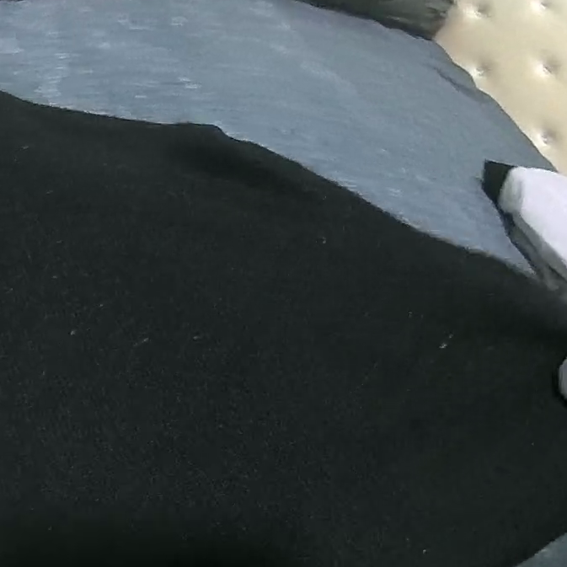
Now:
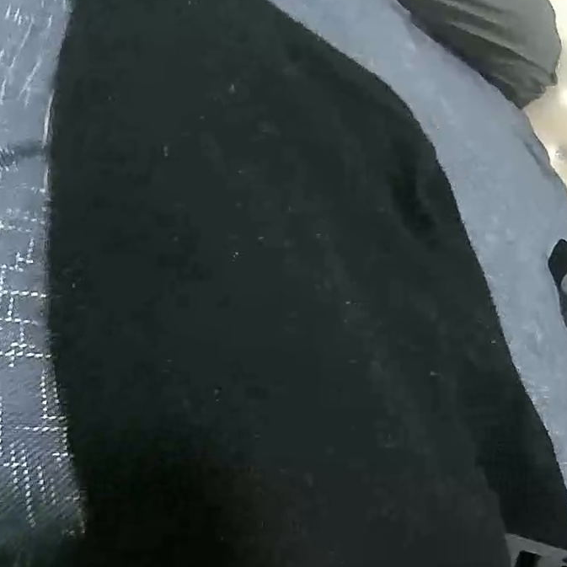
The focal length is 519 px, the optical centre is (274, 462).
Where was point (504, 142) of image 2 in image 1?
[415, 85]
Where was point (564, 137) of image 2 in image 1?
[480, 53]
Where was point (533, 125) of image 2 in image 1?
[448, 52]
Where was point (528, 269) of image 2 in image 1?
[451, 206]
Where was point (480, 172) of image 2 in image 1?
[378, 128]
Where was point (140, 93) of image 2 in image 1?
out of view
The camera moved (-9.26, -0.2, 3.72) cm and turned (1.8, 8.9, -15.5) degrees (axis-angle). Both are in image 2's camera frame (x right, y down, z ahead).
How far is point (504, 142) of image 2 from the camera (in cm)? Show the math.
Match in image 1: (415, 85)
Lens distortion: too large to triangulate
Estimated depth ≈ 61.3 cm
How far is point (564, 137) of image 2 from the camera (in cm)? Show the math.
Match in image 1: (480, 53)
Lens distortion: too large to triangulate
Estimated depth ≈ 71.2 cm
